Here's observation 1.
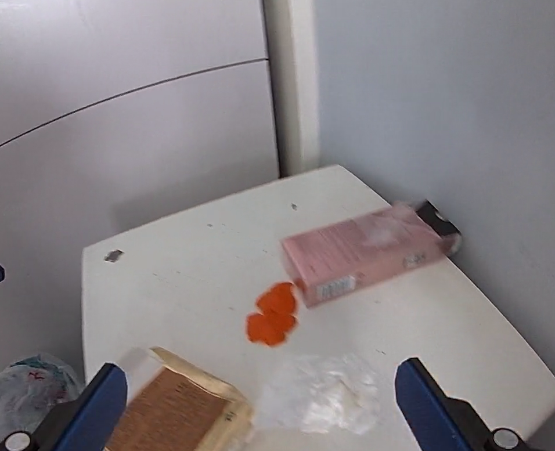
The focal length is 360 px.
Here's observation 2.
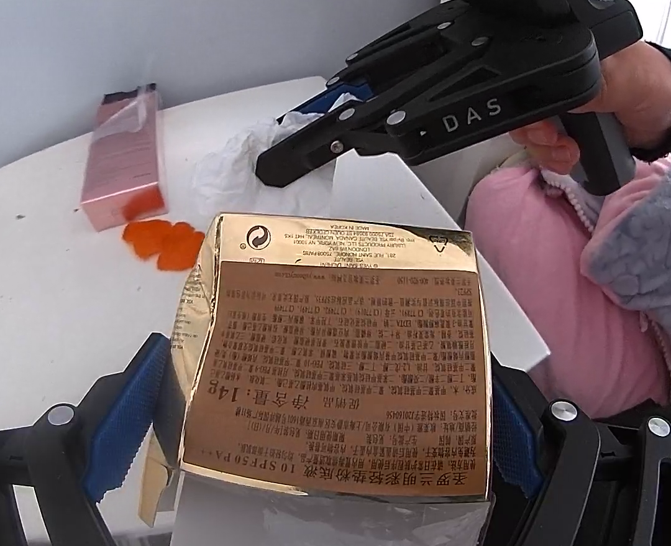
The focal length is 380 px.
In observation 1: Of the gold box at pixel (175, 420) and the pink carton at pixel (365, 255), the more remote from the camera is the pink carton.
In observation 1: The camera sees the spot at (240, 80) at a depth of 45.6 centimetres.
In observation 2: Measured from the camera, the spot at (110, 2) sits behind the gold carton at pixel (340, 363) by 12.7 centimetres.
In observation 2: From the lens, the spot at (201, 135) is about 29.3 centimetres away.
